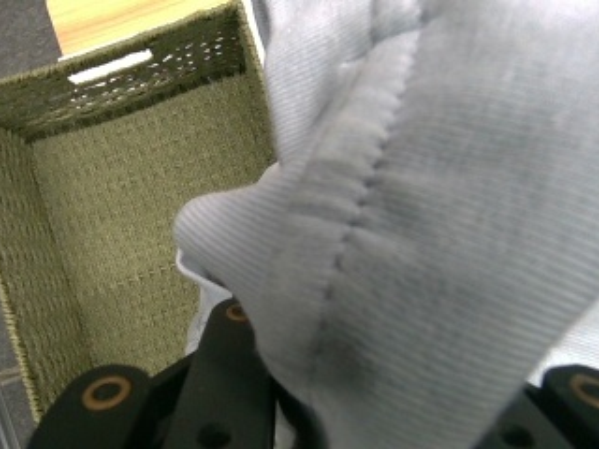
- The surface at (540, 202) closer than 13 centimeters to the lens?
- yes
- Note to self: check how much farther the surface at (240, 184) is from the camera than the surface at (332, 141).
- 36.2 centimeters
- the depth at the surface at (40, 399)?
- 31.0 centimeters
- Estimate the camera's range to the surface at (152, 339).
- 42.0 centimeters
- I want to know how far the surface at (540, 202) is from the surface at (240, 184).
- 38.7 centimeters
- Between the surface at (143, 281) and the surface at (40, 399), what's the distance?
- 14.3 centimeters
